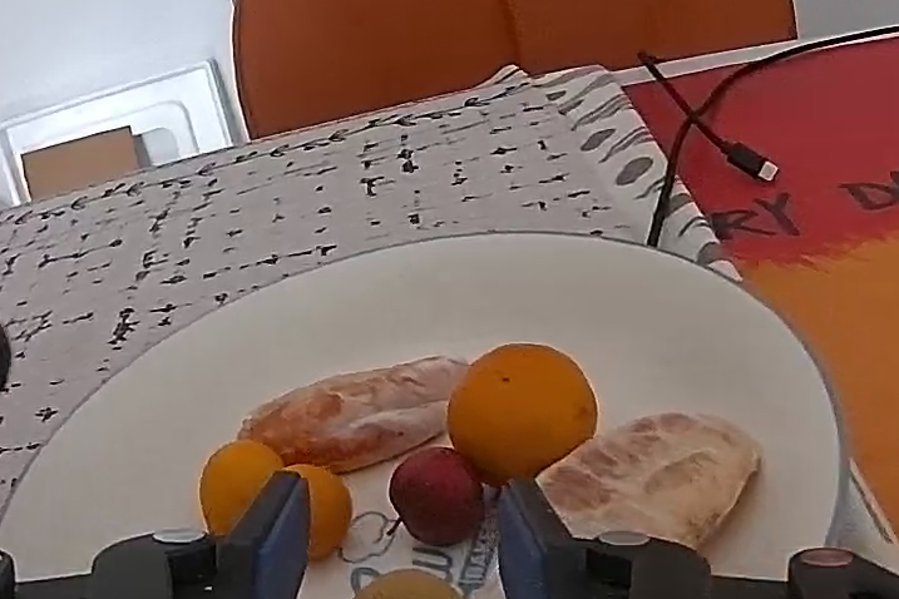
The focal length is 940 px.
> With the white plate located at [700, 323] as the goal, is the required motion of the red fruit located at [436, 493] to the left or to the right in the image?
Right
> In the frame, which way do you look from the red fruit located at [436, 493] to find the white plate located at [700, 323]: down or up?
Up
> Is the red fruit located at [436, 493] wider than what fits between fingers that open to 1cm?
Yes
